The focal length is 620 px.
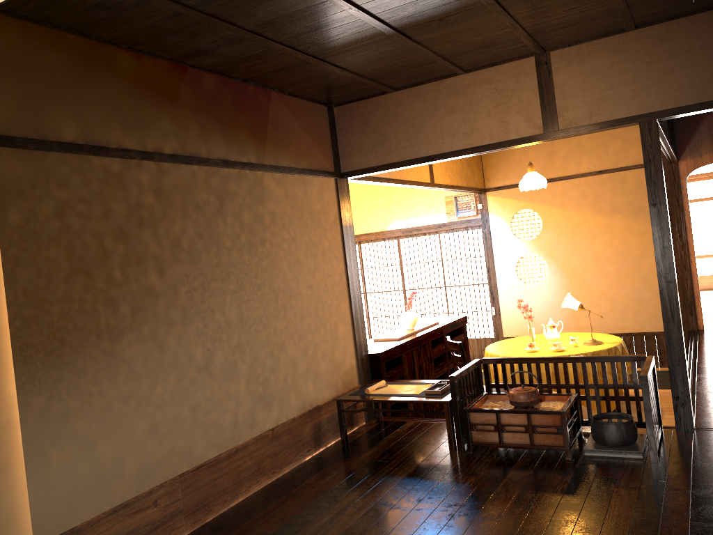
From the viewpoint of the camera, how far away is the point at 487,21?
3.53 m

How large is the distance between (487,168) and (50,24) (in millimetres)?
6435

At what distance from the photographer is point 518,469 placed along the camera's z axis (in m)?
3.64

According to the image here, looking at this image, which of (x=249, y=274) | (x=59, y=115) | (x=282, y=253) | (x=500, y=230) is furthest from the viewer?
(x=500, y=230)

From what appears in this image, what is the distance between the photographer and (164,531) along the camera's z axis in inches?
124

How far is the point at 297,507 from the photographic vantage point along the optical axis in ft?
11.3

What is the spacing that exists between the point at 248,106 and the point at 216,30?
37.6 inches

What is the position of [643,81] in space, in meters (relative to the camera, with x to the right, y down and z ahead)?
(1.84, -1.08, 3.96)

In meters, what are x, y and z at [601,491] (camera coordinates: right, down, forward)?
(1.27, 1.25, 3.20)

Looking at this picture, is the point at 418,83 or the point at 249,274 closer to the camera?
the point at 249,274

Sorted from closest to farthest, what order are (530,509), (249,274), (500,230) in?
(530,509) → (249,274) → (500,230)

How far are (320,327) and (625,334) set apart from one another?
15.7 ft

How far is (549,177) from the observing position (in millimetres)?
8057

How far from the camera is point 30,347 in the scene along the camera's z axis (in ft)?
8.71

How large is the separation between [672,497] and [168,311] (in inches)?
108

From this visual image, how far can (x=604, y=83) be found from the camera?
4.08 meters

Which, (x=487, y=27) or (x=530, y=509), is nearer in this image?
(x=530, y=509)

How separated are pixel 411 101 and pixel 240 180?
5.14ft

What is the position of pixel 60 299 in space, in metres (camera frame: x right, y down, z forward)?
(-1.34, 0.23, 2.80)

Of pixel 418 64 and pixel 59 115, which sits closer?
pixel 59 115

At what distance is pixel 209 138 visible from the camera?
378 centimetres

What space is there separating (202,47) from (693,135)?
20.1 ft

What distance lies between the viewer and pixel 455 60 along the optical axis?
13.8 feet
